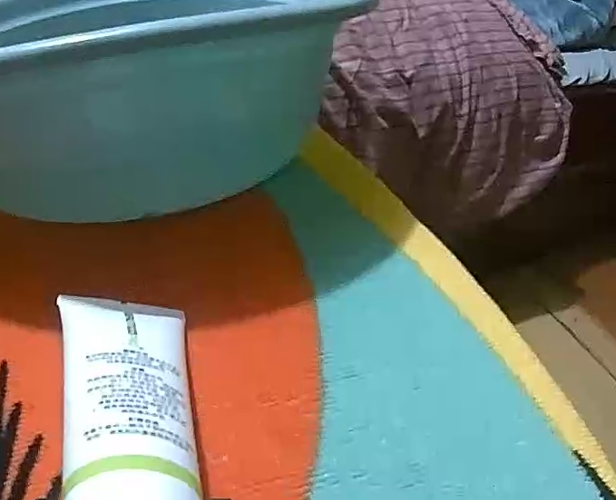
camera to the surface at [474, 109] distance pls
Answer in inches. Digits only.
31.3
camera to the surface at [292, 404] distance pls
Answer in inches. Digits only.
6.5
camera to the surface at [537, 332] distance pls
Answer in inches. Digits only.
39.5
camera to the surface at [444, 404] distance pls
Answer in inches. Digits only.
6.7
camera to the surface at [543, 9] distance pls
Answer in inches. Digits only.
39.2
